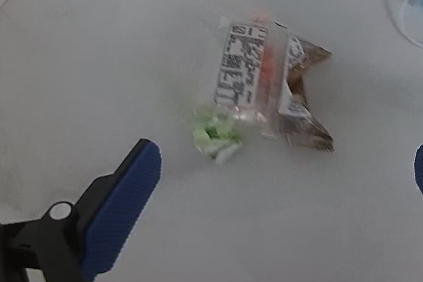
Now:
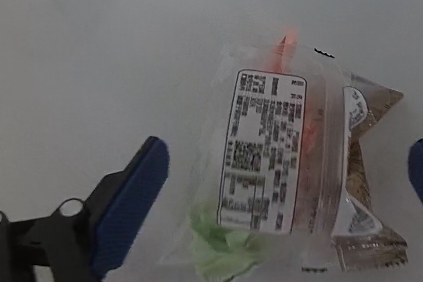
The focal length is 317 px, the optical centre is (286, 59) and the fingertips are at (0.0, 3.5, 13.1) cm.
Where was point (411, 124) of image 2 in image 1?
[338, 72]
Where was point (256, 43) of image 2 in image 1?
[239, 15]
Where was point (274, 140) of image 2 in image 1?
[248, 54]
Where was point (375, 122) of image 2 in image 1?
[311, 65]
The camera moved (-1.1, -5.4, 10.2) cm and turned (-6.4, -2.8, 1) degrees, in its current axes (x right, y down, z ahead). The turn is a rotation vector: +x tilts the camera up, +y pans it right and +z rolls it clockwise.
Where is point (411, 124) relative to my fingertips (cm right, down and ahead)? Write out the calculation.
In image 1: (338, 72)
Lens distortion: large, but it has little effect on this depth
Without the rotation = (338, 72) rotated by (6.4, 2.8, -1) degrees = (354, 35)
Shift in y = 35 - 124 = -89 px
Pixels from centre = 35 - 59 = -24 px
Depth = (focal length × move down - pixels from centre × move ahead) / shift = (317 × (-5.4) - (-24) × 10.2) / (-89) = (-1711.8 - (-244.8)) / (-89) = -1467 / (-89) = 16.5 cm
Right of the camera ≈ 7.0 cm
Down from the camera ≈ 3.6 cm
Offset = (right, down, depth) - fingertips = (7.0, 3.6, 16.5) - (0.0, 3.5, 13.1) = (7.0, 0.1, 3.4) cm
Between the fingers? no
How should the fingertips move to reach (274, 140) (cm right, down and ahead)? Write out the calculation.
In image 1: (248, 54)
Lens distortion: small
Without the rotation = (248, 54) rotated by (6.4, 2.8, -1) degrees = (263, 19)
Shift in y = 19 - 140 = -121 px
Pixels from centre = 19 - 59 = -40 px
Depth = (focal length × move down - pixels from centre × move ahead) / shift = (317 × (-5.4) - (-40) × 10.2) / (-121) = (-1711.8 - (-408)) / (-121) = -1303.8 / (-121) = 10.8 cm
Right of the camera = (x - centre x) × depth / focal length = (274 - 286) × 10.8 / 317 = -0.4 cm
Down from the camera = (y - centre y) × depth / focal length = (140 - 59) × 10.8 / 317 = 2.8 cm
Offset = (right, down, depth) - fingertips = (-0.4, 2.8, 10.8) - (0.0, 3.5, 13.1) = (-0.4, -0.7, -2.3) cm
Between the fingers? maybe
